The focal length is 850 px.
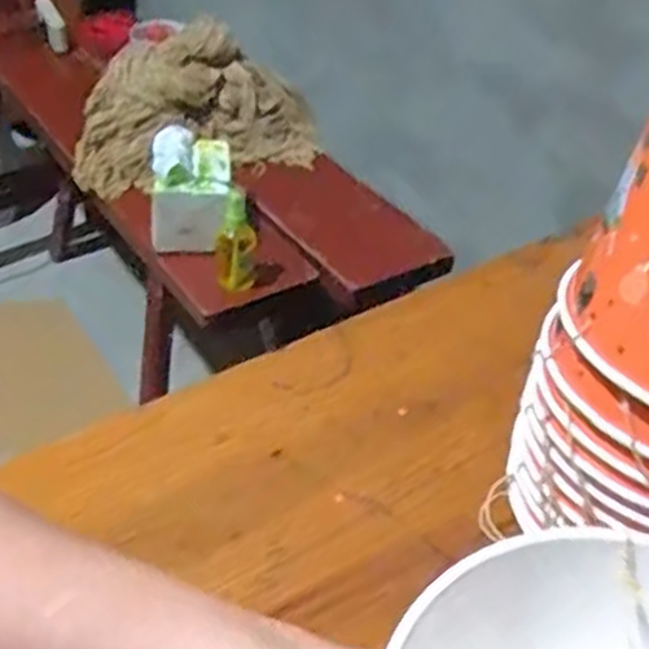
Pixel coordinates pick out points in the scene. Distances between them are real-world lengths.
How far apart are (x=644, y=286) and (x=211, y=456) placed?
10.60 inches

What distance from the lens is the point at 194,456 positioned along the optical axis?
515mm

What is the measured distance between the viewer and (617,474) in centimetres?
40.8

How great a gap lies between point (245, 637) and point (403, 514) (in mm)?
278

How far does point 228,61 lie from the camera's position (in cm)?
117.9

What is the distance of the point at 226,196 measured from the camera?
3.132 ft

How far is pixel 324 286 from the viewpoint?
3.350 feet

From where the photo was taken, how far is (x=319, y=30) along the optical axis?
4.627ft

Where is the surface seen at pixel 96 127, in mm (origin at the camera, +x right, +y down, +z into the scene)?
(-309, -267, 1140)

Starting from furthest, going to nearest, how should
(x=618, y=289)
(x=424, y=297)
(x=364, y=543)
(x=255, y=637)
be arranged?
(x=424, y=297) → (x=364, y=543) → (x=618, y=289) → (x=255, y=637)

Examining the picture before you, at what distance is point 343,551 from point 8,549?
9.88 inches

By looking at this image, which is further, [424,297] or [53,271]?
[53,271]

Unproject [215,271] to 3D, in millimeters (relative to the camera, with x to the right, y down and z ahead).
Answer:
(-128, -62, 991)

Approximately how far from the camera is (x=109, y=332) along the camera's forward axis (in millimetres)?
1929

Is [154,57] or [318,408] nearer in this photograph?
[318,408]

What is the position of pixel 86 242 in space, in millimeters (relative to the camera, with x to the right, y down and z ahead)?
(-519, -178, 1828)

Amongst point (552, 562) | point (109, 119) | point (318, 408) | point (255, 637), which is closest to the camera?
point (255, 637)

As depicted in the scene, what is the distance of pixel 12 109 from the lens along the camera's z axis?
159.6 cm

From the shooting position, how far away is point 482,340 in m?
0.612

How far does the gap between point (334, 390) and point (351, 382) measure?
0.015 m

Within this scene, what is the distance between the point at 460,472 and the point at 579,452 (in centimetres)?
10.9

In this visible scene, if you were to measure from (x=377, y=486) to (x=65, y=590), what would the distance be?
0.295 metres

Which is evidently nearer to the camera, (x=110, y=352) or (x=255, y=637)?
(x=255, y=637)
